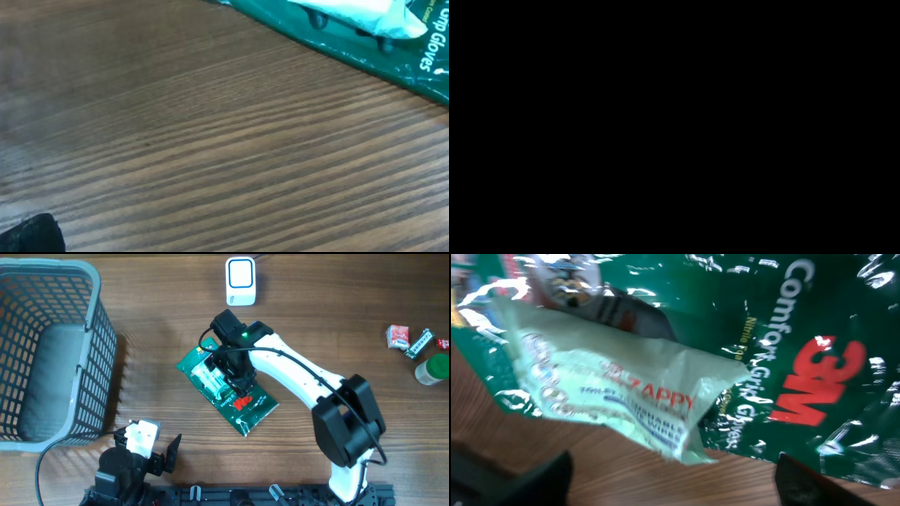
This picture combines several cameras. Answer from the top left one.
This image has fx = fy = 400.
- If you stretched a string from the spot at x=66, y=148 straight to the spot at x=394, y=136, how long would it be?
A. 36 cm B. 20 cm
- B
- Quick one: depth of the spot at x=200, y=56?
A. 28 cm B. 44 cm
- A
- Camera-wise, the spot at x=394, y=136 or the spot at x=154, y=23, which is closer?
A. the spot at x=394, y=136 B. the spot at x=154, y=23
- A
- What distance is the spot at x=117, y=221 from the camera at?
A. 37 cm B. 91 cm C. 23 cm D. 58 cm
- C
